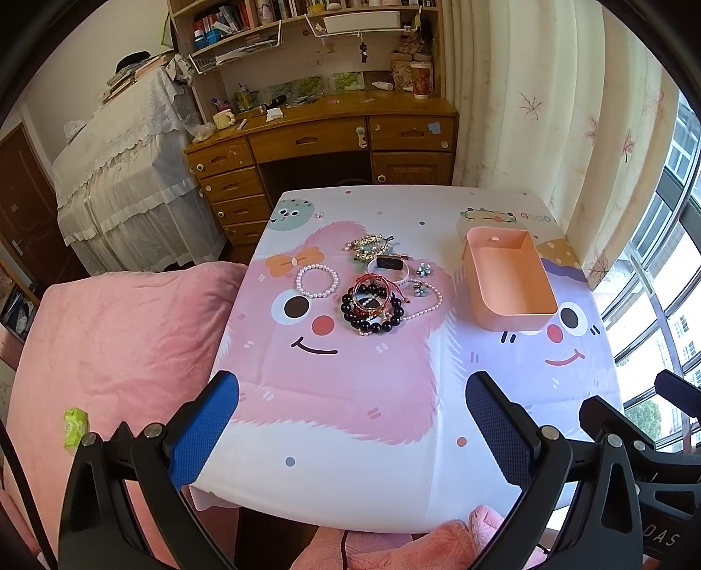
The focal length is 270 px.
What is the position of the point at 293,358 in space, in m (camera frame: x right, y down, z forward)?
(-0.080, 0.086, 0.374)

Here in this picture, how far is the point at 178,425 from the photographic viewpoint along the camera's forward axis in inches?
2.69

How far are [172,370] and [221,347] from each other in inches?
10.76

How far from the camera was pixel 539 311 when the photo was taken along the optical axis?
350 mm

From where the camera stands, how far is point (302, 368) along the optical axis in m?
0.363

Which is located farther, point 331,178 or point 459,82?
point 331,178

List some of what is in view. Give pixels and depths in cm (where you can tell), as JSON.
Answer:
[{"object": "white pearl bracelet", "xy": [318, 280]}, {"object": "pearl necklace", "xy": [427, 302]}, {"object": "black bead bracelet", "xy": [373, 312]}, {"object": "wooden desk", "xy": [324, 131], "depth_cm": 89.8}, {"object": "cartoon tablecloth", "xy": [333, 394], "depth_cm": 33.6}, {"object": "empty peach box", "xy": [508, 280], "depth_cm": 39.6}]

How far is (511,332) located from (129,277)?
1145 millimetres

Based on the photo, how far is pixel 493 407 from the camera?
8.4 cm

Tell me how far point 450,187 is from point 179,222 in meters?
1.247

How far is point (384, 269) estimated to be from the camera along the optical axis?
17.59 inches

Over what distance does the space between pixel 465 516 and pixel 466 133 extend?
3.336ft

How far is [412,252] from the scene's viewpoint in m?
0.462

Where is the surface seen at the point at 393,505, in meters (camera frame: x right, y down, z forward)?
(0.052, 0.241, 0.243)

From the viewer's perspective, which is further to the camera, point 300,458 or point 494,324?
point 494,324

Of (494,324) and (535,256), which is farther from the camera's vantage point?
(535,256)

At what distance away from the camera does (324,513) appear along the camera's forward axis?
0.803ft

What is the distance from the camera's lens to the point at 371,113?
2.707ft
